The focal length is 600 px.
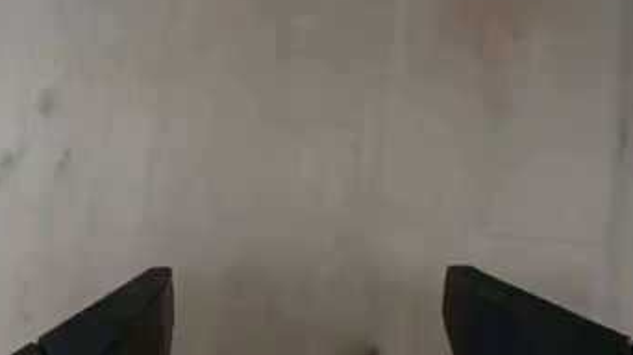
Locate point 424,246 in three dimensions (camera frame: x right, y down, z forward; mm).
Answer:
(21, 14, 123)

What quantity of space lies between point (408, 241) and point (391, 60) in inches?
1.50

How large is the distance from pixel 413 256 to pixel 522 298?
1.28 inches

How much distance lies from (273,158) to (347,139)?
16 mm

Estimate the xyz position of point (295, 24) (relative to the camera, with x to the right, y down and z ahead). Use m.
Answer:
(-0.005, -0.033, 0.128)

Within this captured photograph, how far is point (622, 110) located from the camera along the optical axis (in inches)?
5.12

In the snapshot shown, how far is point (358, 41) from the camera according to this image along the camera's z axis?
12.9 cm

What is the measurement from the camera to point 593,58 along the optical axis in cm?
13.1

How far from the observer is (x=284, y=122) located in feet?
0.409

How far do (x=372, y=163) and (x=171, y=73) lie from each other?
0.047 metres

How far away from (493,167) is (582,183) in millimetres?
18

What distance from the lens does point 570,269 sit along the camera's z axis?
12.4 centimetres

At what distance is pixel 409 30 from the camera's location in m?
0.130

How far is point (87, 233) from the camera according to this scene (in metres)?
0.118

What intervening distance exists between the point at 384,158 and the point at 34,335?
0.080 metres

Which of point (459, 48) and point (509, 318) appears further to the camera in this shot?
point (459, 48)

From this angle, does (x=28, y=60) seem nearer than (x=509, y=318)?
No

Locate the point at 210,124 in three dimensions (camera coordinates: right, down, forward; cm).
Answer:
(-2.3, -1.1, 12.4)

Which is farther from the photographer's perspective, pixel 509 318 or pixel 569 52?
pixel 569 52

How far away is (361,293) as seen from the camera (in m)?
0.120

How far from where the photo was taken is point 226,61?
12.6 cm
